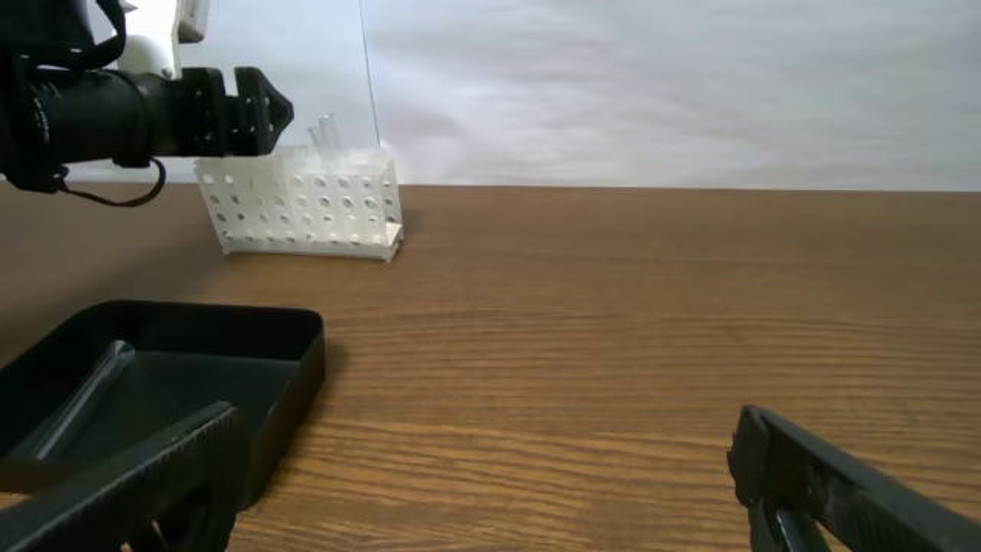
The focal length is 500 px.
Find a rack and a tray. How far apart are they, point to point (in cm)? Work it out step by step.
Rack: at (307, 200), depth ≈ 46.0 cm
Tray: at (154, 382), depth ≈ 35.0 cm
Offset in the image plane ≈ 16.1 cm
Depth offset = 46.0 - 35.0 = 11.0 cm
Straight-line distance = √(offset in the image plane² + depth offset²) = √(16.1² + 11.0²) = 19.5 cm
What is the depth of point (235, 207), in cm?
47.5
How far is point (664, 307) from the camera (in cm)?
41.3
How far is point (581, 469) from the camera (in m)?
0.285
